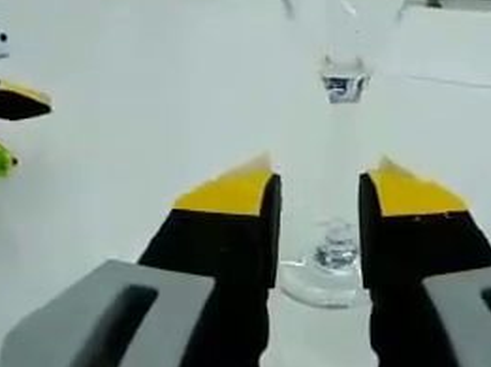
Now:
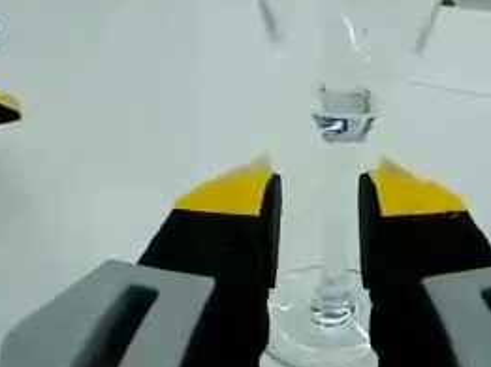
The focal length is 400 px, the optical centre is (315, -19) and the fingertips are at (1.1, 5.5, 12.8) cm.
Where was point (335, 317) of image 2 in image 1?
[341, 261]
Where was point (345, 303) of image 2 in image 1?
[350, 248]
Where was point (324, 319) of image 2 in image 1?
[331, 262]
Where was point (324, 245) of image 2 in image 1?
[329, 204]
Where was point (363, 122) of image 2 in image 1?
[361, 80]
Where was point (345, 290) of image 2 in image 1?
[349, 238]
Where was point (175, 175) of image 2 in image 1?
[179, 170]
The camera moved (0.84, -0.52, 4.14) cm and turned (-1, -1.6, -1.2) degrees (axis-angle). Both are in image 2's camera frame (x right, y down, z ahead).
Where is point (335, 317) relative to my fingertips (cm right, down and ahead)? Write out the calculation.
In image 1: (341, 261)
Lens distortion: too large to triangulate
Depth ~ 13.8 cm
Right of the camera ~ 1.0 cm
Down from the camera ~ 15.8 cm
Offset = (right, down, depth) - fingertips = (1.0, 15.8, 13.8) - (1.1, 5.5, 12.8) = (-0.1, 10.3, 1.0) cm
Would the fingertips close on that exact spot? no
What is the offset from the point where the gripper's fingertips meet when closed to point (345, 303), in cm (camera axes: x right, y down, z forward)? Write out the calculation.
In image 1: (350, 248)
Lens distortion: too large to triangulate
Depth ~ 14.6 cm
Right of the camera ~ 1.4 cm
Down from the camera ~ 15.6 cm
Offset = (right, down, depth) - fingertips = (1.4, 15.6, 14.6) - (1.1, 5.5, 12.8) = (0.3, 10.1, 1.8) cm
Would the fingertips close on that exact spot? no
